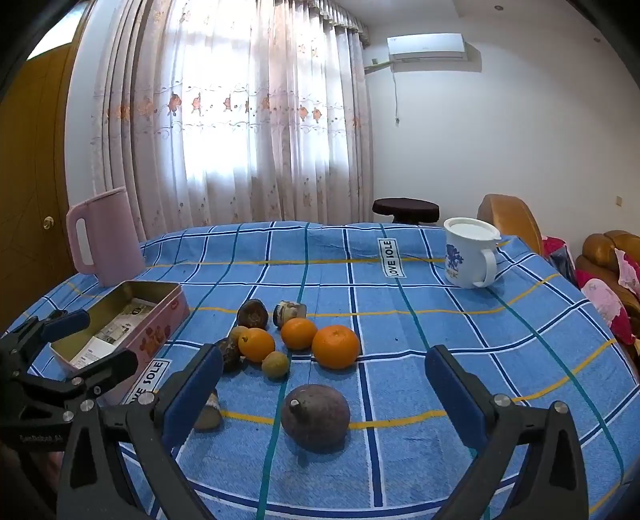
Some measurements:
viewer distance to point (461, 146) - 184.7 cm
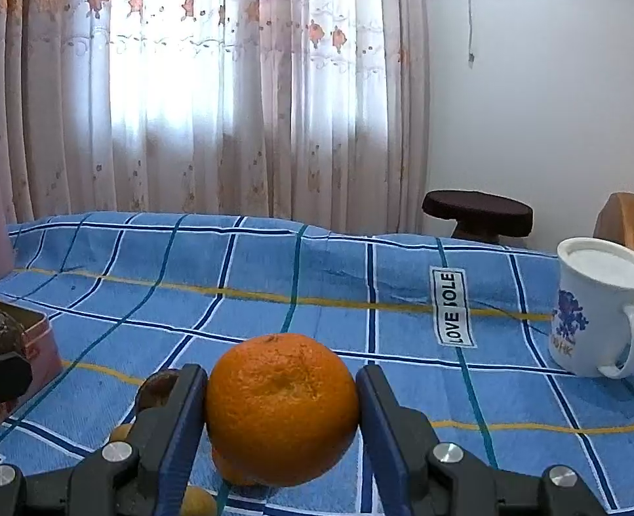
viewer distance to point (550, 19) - 177.0 cm
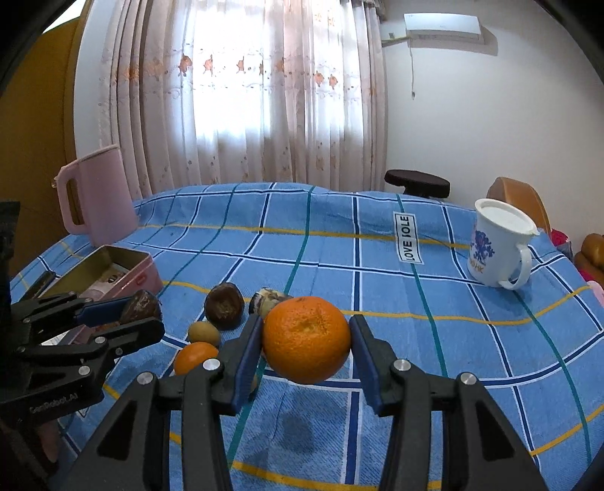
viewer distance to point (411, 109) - 181.2 cm
